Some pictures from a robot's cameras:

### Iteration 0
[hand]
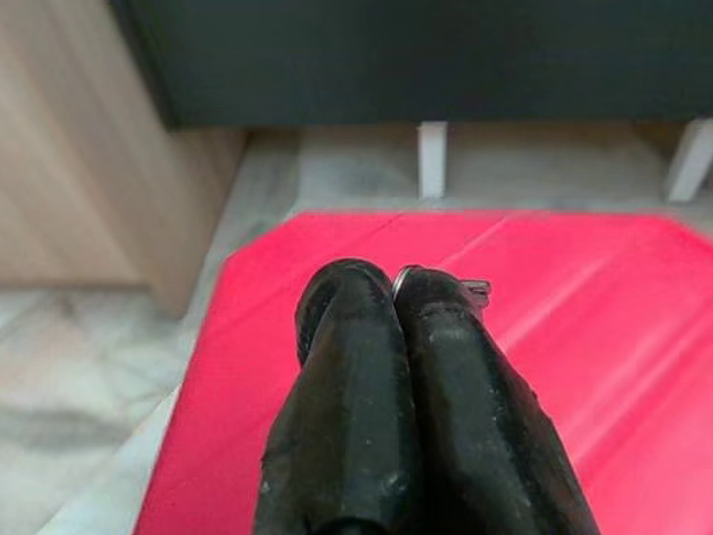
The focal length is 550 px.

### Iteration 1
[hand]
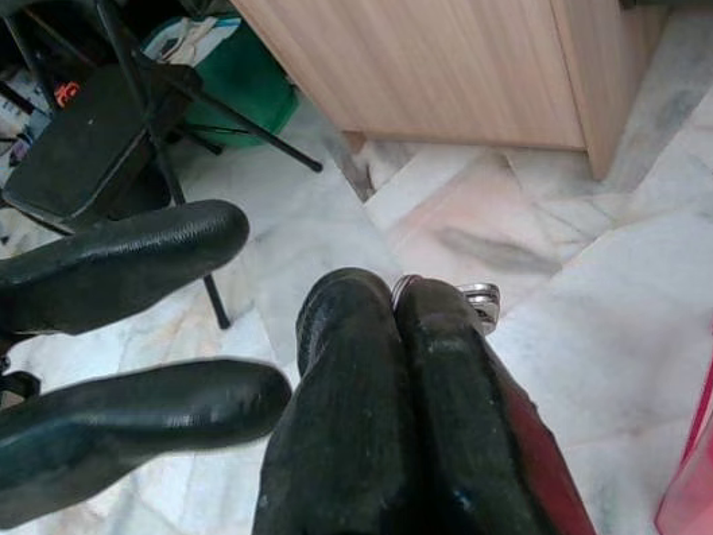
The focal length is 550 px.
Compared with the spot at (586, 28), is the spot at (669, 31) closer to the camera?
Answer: no
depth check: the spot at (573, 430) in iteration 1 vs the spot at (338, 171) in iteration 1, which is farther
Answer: the spot at (338, 171) in iteration 1
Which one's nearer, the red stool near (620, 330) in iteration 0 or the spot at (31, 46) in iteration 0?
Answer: The red stool near (620, 330) in iteration 0 is the nearer one.
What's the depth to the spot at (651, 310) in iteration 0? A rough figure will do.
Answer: Depth: 229 mm.
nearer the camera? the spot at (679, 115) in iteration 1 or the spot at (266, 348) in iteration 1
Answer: It looks like the spot at (679, 115) in iteration 1 is nearer.
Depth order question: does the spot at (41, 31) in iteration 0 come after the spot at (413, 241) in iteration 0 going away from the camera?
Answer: yes
